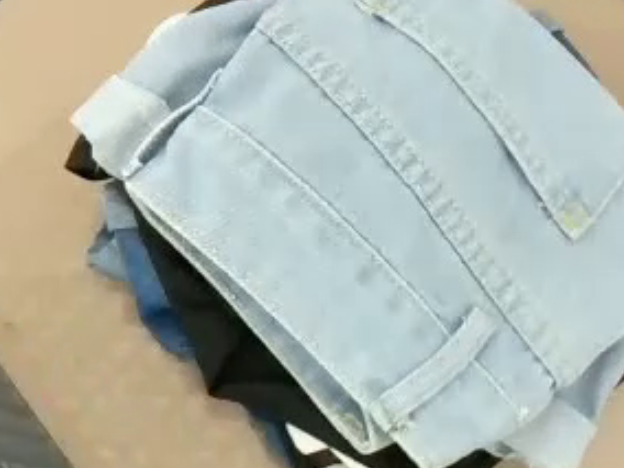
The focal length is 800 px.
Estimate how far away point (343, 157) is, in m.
0.294
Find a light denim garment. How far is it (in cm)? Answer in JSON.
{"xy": [418, 198], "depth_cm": 29.4}
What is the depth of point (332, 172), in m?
0.293
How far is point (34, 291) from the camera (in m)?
0.430
